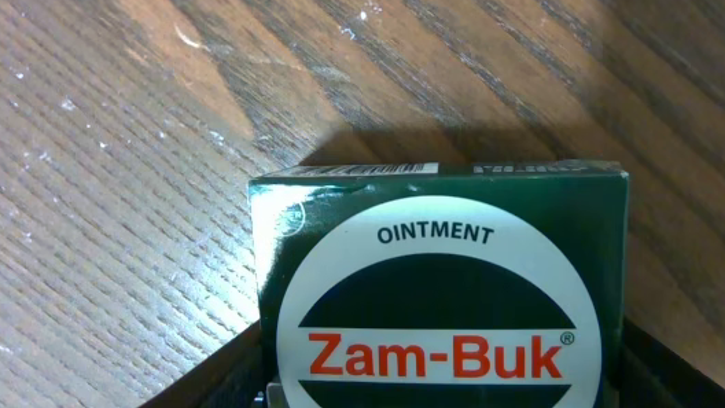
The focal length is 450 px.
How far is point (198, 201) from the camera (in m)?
0.102
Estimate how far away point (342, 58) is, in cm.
9.7
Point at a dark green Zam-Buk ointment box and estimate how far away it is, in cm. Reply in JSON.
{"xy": [441, 268], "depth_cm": 7.4}
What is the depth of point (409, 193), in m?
0.073
